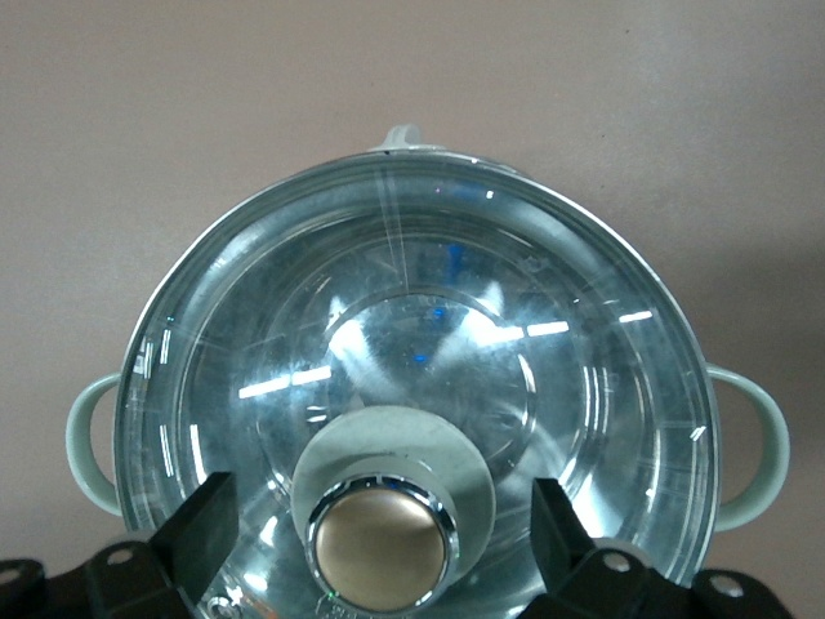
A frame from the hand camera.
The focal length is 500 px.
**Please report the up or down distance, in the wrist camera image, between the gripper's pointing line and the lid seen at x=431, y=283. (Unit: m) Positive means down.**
-0.071

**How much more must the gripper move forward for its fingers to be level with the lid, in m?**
0.085

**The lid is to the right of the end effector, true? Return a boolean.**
true

